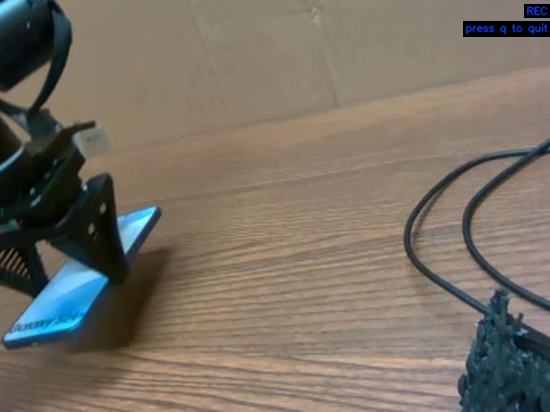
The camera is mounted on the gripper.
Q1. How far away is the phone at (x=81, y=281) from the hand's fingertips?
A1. Around 12.5 in

